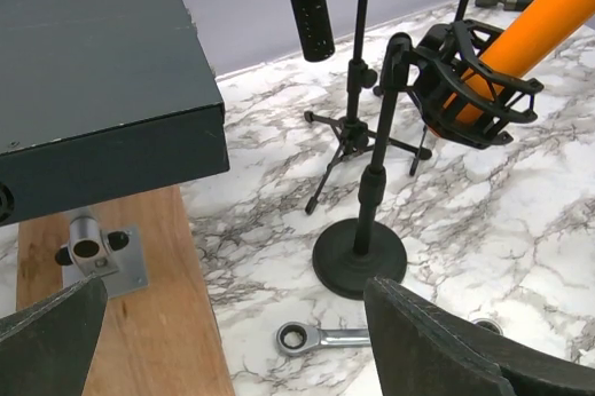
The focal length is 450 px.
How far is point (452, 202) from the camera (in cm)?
58.1
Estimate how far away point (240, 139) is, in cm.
69.0
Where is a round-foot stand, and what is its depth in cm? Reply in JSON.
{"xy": [343, 269], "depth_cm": 51.5}
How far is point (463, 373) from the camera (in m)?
0.081
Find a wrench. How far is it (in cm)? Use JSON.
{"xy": [313, 338], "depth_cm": 47.4}
